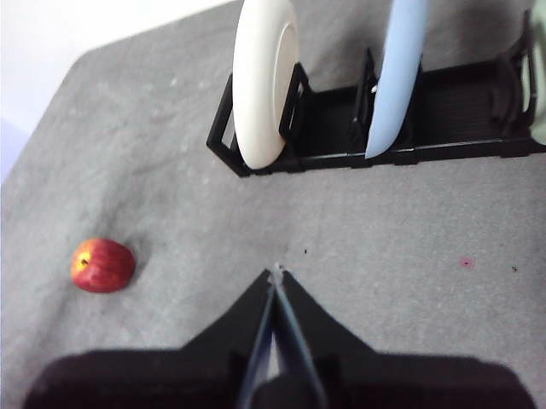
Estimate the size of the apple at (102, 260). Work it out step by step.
Actual size ≈ 7.1 cm
Endpoints: (100, 293), (105, 238)
Size in the image = √((105 − 100)² + (293 − 238)²) = 55 px
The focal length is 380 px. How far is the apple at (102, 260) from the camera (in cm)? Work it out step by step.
Depth = focal length × actual size ÷ size in the image = 380 × 7.1 ÷ 55 = 49.1 cm
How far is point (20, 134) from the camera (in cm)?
90.9
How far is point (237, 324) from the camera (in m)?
0.090
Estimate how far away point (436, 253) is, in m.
0.361
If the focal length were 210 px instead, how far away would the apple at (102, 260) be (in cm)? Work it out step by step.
Depth = focal length × actual size ÷ size in the image = 210 × 7.1 ÷ 55 = 27.1 cm
